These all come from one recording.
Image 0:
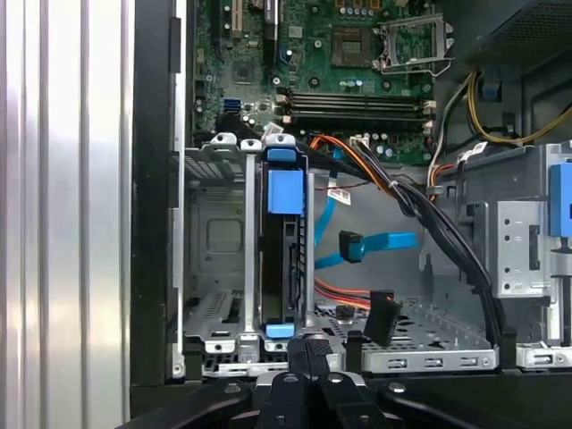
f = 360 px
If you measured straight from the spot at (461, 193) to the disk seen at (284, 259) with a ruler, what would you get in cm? It comes to 17.7 centimeters.
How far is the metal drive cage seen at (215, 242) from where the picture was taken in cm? The camera is 36.2 centimeters from the metal drive cage seen at (215, 242).
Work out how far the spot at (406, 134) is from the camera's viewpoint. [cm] Its depth is about 36.5 centimeters.
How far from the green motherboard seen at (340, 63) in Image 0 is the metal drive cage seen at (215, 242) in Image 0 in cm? That's roughly 22.2 centimeters.
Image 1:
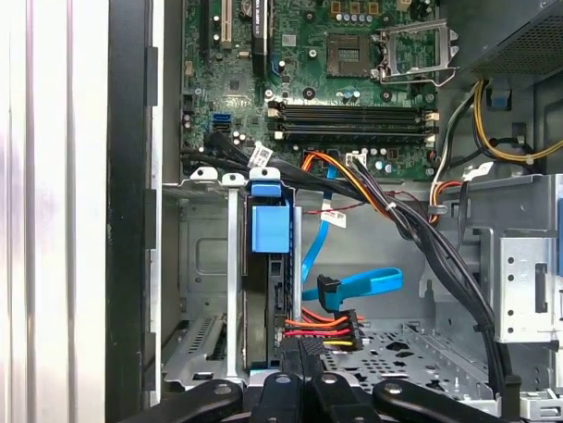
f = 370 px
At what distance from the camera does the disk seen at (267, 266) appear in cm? The disk seen at (267, 266) sits about 21.1 centimeters away.
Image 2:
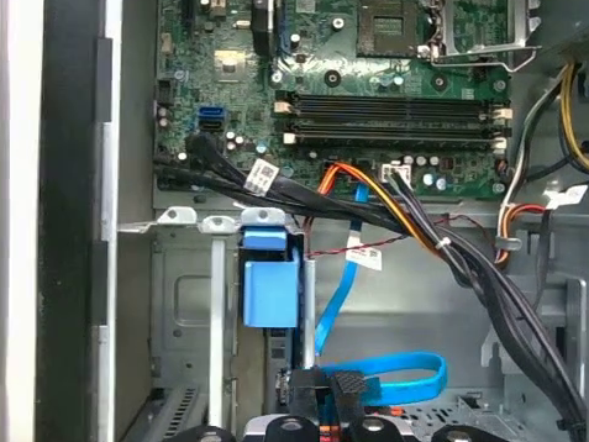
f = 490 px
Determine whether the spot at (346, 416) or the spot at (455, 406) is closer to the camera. That would be the spot at (346, 416).
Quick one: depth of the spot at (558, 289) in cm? 35.2 centimeters from the camera.
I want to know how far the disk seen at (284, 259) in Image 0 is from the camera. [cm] Around 21.7 centimeters.
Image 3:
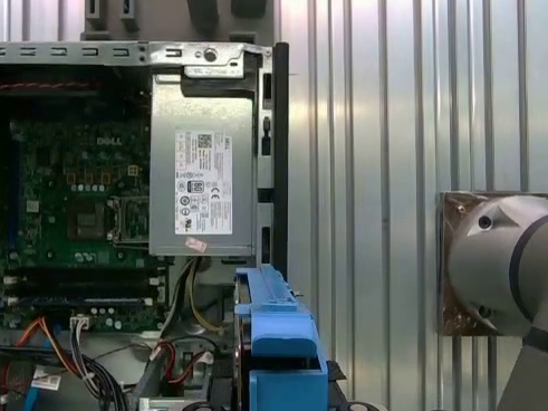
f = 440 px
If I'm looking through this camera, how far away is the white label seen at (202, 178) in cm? It's 32.8 centimeters away.
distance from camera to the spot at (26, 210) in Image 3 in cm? I'd estimate 45.1 centimeters.
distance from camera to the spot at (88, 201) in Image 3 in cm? Around 45.6 centimeters.
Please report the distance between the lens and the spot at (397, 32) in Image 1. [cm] About 35.2 centimeters.
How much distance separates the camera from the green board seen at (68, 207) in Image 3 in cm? About 45.5 centimeters from the camera.
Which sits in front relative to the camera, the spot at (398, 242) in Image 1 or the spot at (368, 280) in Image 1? The spot at (368, 280) in Image 1 is the nearer one.
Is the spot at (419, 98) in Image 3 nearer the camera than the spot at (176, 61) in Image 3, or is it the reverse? I'd say the spot at (176, 61) in Image 3.
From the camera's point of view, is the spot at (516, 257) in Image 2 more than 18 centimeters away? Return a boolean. True
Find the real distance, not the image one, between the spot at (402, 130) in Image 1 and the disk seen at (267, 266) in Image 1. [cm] Looks like 21.2 centimeters.
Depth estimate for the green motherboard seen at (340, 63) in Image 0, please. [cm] Its depth is about 35.9 centimeters.
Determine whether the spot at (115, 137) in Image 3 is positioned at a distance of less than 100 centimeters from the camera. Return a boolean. True
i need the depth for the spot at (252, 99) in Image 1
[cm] Maybe 34.8 centimeters.
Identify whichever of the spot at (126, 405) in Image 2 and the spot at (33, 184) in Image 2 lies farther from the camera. The spot at (33, 184) in Image 2 is further.
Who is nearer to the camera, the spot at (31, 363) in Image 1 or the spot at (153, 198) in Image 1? It's the spot at (153, 198) in Image 1.
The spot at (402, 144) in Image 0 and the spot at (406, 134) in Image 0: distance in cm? My estimate is 1.1 centimeters.
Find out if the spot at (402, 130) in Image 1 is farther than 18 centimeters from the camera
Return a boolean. True
